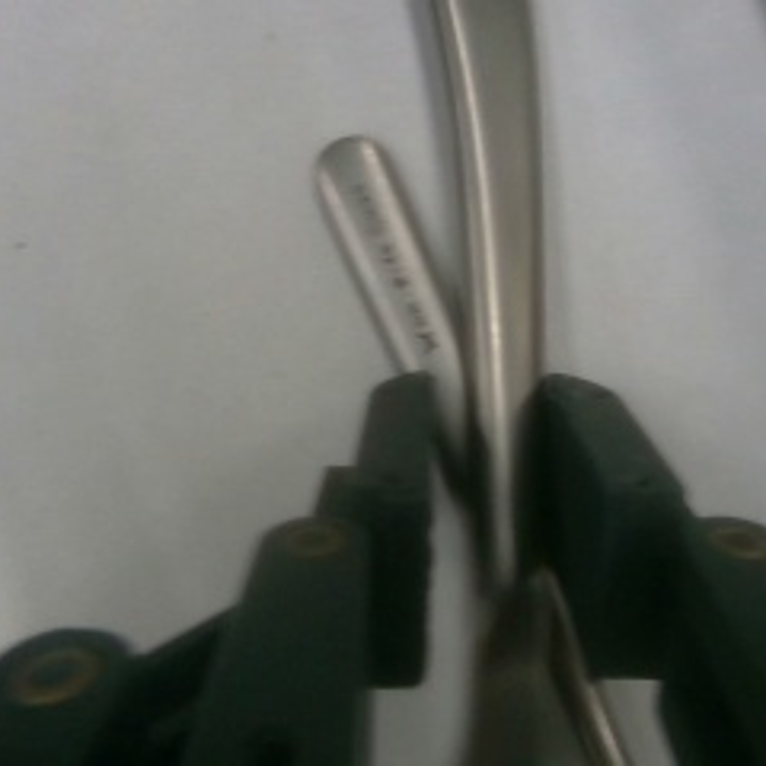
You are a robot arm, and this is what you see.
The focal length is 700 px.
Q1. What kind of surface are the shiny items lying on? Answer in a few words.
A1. A plain whitish surface

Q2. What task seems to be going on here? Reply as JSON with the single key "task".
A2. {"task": "grasping a metal utensil"}

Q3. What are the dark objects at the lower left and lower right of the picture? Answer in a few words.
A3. The gripper's jaws

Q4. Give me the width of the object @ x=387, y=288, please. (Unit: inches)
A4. about 0.5 in

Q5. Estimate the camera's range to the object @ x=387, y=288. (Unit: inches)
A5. about 4.4 in

